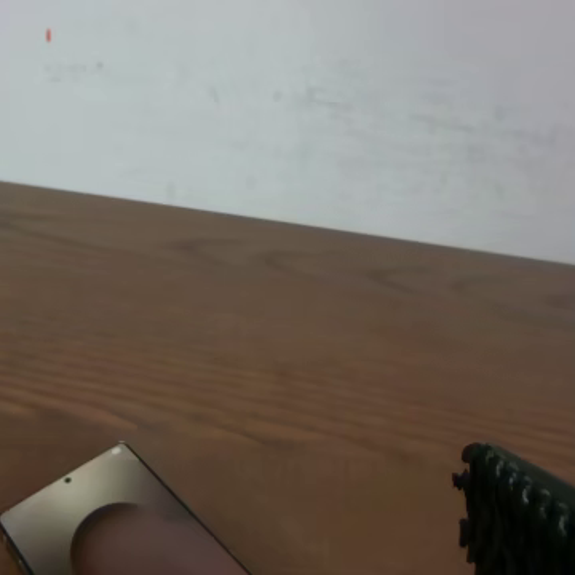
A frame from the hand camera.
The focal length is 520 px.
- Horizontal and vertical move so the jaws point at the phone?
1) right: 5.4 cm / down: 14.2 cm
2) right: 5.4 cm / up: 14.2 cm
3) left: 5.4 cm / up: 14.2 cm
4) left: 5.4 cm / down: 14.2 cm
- 4
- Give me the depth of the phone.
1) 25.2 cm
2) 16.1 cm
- 1
